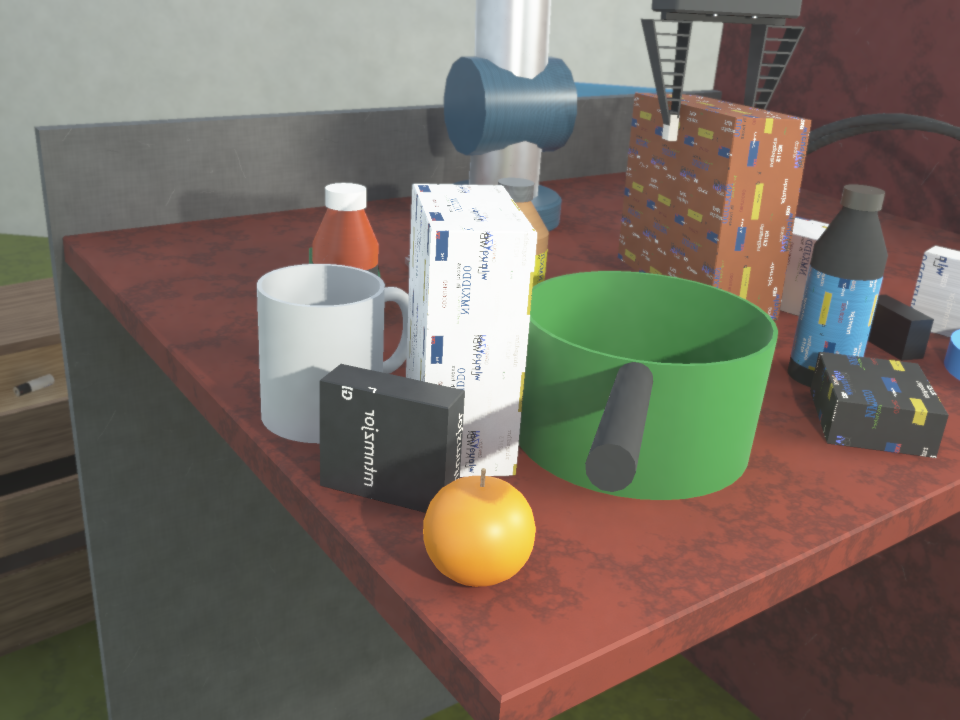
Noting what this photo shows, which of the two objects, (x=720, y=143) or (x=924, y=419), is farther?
(x=720, y=143)

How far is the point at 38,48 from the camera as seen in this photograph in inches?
141.20

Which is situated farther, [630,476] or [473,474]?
[473,474]

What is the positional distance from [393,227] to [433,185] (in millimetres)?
481

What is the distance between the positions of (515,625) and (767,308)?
0.391 metres

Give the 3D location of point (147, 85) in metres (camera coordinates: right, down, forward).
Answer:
(-1.244, -1.027, 3.614)

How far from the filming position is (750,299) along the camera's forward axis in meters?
0.765

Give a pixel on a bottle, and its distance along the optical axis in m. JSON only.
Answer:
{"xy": [841, 284], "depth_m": 0.745}

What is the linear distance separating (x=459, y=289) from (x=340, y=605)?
0.992 meters

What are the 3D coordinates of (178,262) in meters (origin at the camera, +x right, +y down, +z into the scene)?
(-0.301, -0.097, 0.965)

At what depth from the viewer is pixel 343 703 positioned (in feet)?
5.029

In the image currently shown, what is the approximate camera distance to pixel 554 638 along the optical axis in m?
0.487

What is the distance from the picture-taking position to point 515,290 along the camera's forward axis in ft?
1.885

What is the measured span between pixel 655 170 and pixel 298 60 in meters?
2.952

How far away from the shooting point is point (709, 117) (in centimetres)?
75.4

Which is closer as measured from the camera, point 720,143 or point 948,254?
point 720,143

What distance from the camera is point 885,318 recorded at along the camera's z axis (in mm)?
862

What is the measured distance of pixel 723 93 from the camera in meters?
1.515
